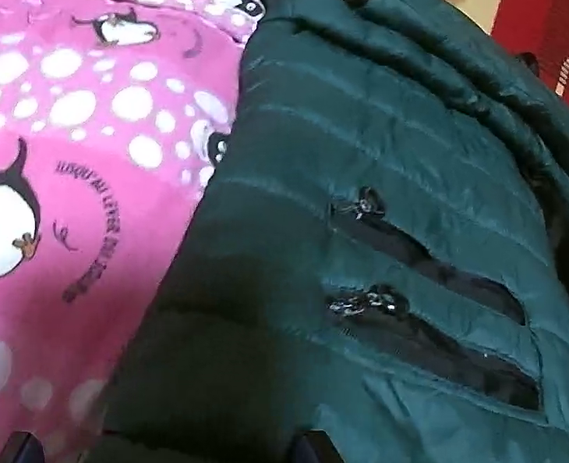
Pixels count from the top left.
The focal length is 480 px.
Q: Depth of the point at [42, 126] from the viewer, in centimetres? No need to be exact.
A: 17
Q: If I'm looking through this camera, how far away is the point at [395, 82], in centimetres? No need to be exact.
A: 28
Q: Report the depth value at the point at [371, 339]. Measure in centimetres. No need to be exact.
A: 15
Q: From where the camera sits, does the point at [403, 3] lie nearer than the point at [255, 300]?
A: no
Q: Can you tell if the point at [78, 168] is closer to the camera than the point at [357, 75]?
A: yes
Q: How far apart, point to point, are the point at [42, 126] and the point at [255, 300], in centimetres? No need to be exact.
A: 11
